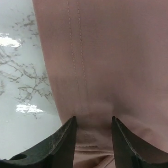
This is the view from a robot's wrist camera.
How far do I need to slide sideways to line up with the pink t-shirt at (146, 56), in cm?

It's 3.9 cm right.

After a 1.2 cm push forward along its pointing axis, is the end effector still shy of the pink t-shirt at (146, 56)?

Yep.

